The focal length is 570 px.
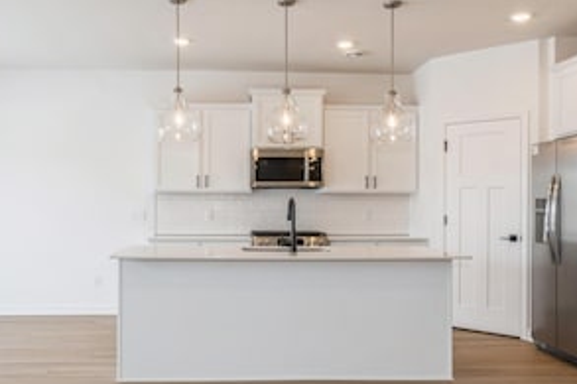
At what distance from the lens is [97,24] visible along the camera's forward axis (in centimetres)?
456

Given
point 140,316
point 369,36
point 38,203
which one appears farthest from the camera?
point 38,203

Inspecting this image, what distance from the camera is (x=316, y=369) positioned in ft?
13.5

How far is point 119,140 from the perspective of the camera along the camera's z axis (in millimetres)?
6191

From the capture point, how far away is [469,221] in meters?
5.72

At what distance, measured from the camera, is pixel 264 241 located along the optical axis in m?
5.99

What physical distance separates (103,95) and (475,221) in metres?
4.09

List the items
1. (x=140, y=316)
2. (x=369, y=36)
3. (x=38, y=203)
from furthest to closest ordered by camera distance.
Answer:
1. (x=38, y=203)
2. (x=369, y=36)
3. (x=140, y=316)

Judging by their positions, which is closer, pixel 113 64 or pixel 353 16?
pixel 353 16

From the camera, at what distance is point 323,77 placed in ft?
21.3

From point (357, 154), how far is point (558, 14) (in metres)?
2.34

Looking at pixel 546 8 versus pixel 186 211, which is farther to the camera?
pixel 186 211

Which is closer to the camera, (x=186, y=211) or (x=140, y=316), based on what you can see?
(x=140, y=316)

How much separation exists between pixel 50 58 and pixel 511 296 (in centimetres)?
503

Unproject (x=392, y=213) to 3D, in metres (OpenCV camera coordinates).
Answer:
(1.14, 0.24, 6.54)

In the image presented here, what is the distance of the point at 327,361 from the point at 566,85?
3056 mm

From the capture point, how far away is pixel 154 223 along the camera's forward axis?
20.3ft

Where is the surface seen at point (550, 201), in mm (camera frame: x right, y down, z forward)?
(2071, 74, 4806)

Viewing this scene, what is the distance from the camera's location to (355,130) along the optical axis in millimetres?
6276

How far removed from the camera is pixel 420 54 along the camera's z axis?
5.79m

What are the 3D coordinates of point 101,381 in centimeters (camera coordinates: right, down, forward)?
(-133, 133, 393)

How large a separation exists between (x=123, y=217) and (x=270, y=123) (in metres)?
1.93

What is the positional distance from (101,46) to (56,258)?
242 cm
